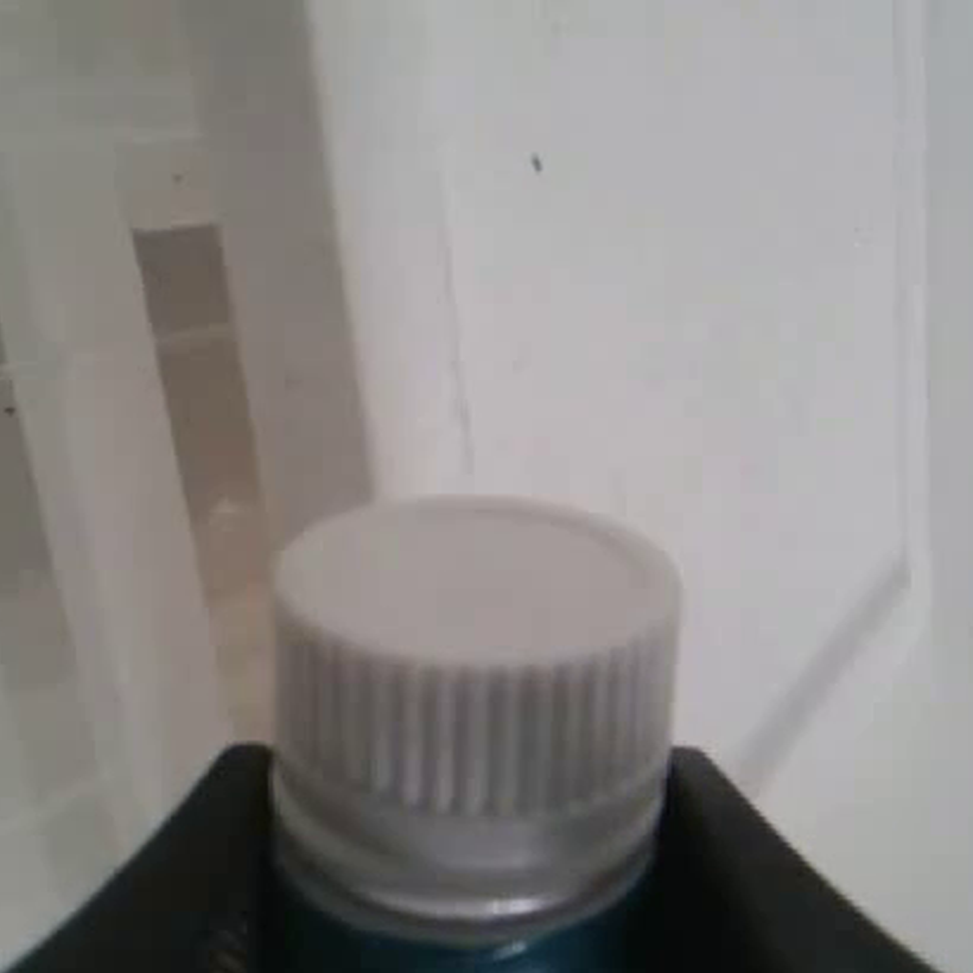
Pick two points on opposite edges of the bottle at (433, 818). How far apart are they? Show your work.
Physical span ≈ 3.2 cm
Endpoints: (275, 817), (655, 821)
Apparent span = √((655 − 275)² + (821 − 817)²) = 380 px
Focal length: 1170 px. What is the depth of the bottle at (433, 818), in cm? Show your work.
Depth = focal length × physical span / apparent span = 1170 × 3.2 / 380 = 9.9 cm
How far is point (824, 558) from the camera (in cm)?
25.9
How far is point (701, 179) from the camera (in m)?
0.20
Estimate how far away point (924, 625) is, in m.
0.32
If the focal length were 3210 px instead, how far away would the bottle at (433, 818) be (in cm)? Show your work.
Depth = focal length × physical span / apparent span = 3210 × 3.2 / 380 = 27.0 cm
